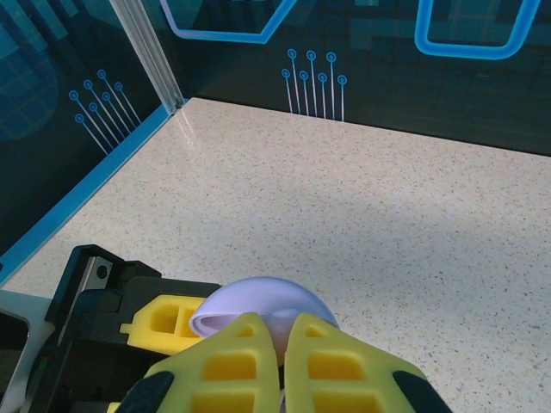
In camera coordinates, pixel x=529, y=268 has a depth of 0.410 m.
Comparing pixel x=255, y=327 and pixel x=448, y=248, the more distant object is pixel x=448, y=248.
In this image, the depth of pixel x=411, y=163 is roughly 0.548 m.
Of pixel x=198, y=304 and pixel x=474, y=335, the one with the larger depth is pixel x=474, y=335.
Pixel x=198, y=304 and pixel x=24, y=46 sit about 0.644 m from each other.
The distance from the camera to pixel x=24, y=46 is 0.546 m.
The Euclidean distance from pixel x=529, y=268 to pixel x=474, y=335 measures 0.118 m.
